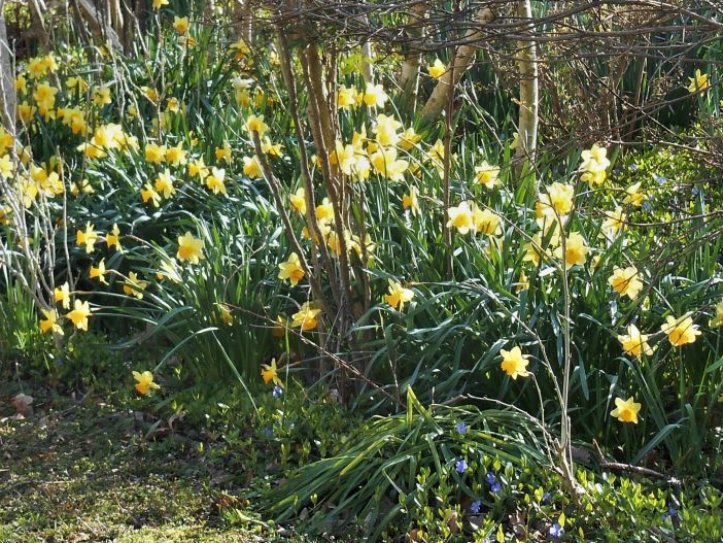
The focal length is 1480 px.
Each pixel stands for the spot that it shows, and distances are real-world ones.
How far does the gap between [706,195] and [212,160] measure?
84.7 inches

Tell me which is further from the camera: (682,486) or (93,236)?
(93,236)

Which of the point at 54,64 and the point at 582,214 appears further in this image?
the point at 54,64

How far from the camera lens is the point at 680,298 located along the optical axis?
4285mm

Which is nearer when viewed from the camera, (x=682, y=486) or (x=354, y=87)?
(x=682, y=486)

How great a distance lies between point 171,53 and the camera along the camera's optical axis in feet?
23.4

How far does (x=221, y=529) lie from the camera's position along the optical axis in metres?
4.16

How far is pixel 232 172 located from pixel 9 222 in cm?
93

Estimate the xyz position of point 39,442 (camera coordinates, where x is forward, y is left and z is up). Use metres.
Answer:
(4.84, 1.04, -0.55)

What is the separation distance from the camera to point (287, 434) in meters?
4.44

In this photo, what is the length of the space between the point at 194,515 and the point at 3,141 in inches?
69.4

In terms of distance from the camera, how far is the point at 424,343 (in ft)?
14.7

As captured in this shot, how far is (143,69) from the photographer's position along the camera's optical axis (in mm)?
6800

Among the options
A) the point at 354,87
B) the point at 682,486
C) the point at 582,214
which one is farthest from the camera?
the point at 354,87

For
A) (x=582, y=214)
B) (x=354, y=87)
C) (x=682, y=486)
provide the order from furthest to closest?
(x=354, y=87) → (x=582, y=214) → (x=682, y=486)

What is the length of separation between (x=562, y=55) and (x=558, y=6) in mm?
923

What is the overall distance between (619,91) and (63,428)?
2387mm

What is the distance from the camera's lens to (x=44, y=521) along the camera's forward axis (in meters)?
4.27

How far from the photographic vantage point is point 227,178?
582 cm

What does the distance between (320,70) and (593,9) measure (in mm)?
1568

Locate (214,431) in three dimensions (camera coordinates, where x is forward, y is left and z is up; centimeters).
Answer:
(472, 46, -50)

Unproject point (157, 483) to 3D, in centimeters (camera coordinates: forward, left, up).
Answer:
(446, 61, -62)

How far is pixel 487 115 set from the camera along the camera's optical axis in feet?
20.3
